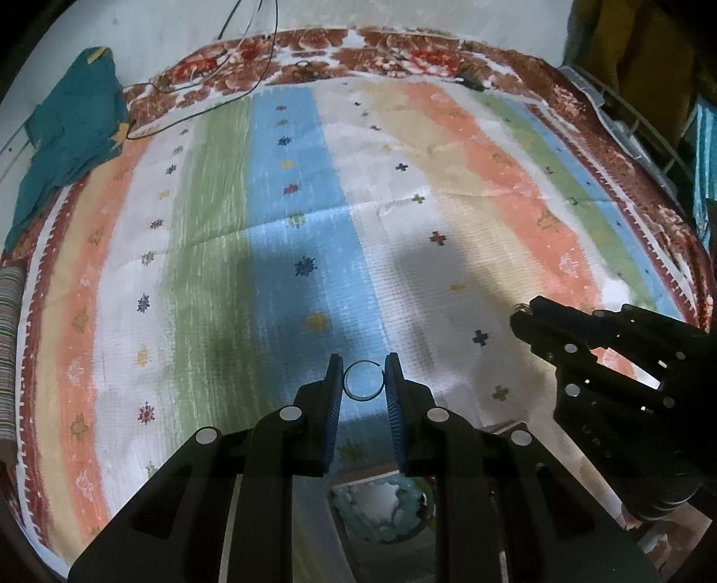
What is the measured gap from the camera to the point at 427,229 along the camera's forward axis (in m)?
0.29

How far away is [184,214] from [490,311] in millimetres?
374

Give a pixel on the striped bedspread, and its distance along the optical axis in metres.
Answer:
(286, 232), 0.280 metres

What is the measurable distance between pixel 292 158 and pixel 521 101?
708 mm

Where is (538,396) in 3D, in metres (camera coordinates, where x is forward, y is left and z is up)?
(0.215, -0.170, -0.098)

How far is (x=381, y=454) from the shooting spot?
196mm

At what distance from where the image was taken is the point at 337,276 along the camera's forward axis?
26.2 cm

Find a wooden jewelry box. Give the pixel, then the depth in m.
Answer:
(385, 506), 0.170 m

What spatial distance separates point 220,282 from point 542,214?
1.389ft

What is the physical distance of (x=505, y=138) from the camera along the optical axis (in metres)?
0.42

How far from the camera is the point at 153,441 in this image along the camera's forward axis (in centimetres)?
16.9

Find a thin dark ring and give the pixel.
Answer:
(364, 380)

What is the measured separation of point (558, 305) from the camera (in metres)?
0.14

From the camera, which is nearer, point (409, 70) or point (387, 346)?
point (387, 346)

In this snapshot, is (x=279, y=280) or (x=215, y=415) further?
(x=279, y=280)

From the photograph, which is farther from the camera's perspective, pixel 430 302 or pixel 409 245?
pixel 409 245

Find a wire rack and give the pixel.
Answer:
[628,121]

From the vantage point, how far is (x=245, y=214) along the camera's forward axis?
0.29 metres

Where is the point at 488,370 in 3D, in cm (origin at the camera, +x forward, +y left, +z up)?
(22.9, -11.5, -6.8)

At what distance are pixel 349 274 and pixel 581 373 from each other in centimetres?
21.2

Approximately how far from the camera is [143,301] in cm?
22.8
